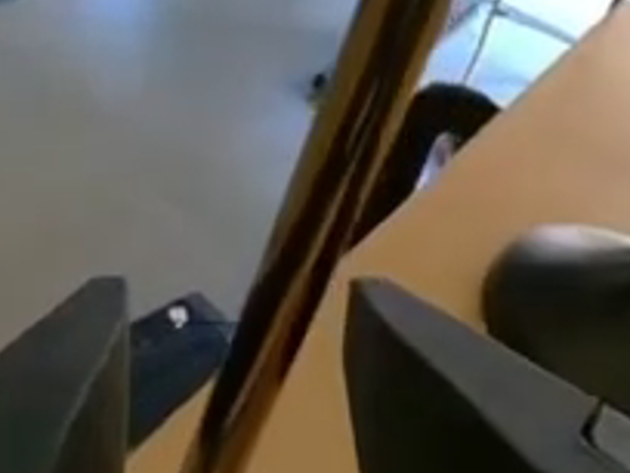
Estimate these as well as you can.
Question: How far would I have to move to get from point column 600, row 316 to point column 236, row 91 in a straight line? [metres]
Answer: 1.89 meters

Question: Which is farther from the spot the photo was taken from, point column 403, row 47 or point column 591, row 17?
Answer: point column 591, row 17

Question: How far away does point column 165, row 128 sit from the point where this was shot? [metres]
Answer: 1.91 meters

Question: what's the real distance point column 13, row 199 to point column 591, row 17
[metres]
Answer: 1.74 meters

